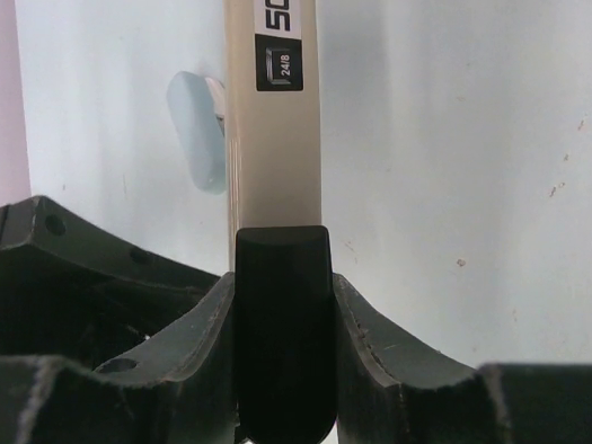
Operator: Estimate the distance from the camera to the black end cap at (x=283, y=335). Tell me briefly.
Robot: 4.6 inches.
Operator: Between the point at (x=134, y=139) and the point at (x=577, y=179), which is nearer the lens? Tell me briefly.
Robot: the point at (x=577, y=179)
Operator: Quick check: how far is the point at (x=309, y=130) from the black end cap at (x=283, y=335)? Tell me briefly.
Robot: Roughly 2.3 inches.
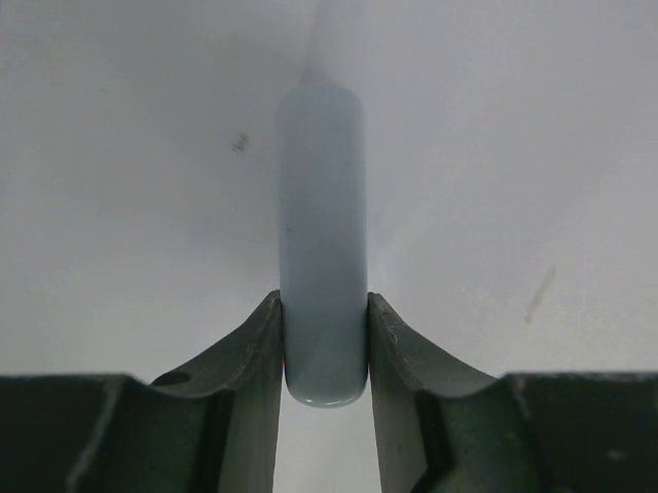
Operator: Estimate the distance from the camera to the pale grey-blue rounded bar at (x=322, y=205). Tell me briefly.
Robot: 5.1 inches.
Operator: Between the point at (x=321, y=401) and the point at (x=536, y=260), which is nearer the lens? Tell me briefly.
Robot: the point at (x=321, y=401)
Operator: Quick check: how far is the pale grey-blue rounded bar at (x=322, y=205) from the point at (x=156, y=262)? Tell me briefly.
Robot: Roughly 3.0 inches.
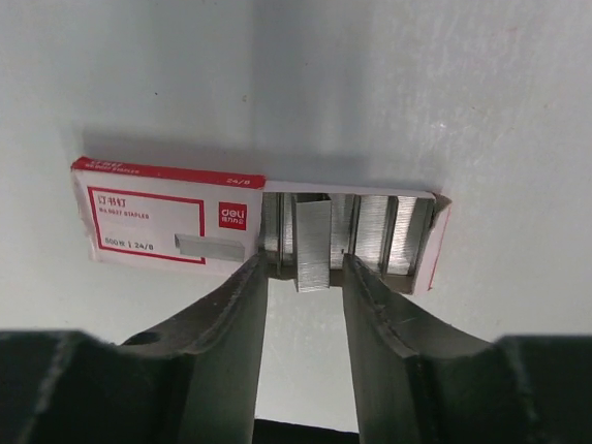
Operator: Estimate the distance from the camera to the red-and-white staple box at (x=158, y=216). Tell me briefly.
Robot: 5.7 inches.
Operator: Between the point at (x=120, y=115) and the point at (x=406, y=418), which is nearer the lens? Tell me briefly.
Robot: the point at (x=406, y=418)
Operator: Quick check: how far is the point at (x=7, y=194) from the red-and-white staple box at (x=158, y=216)? Tell me briefly.
Robot: Roughly 2.7 inches.
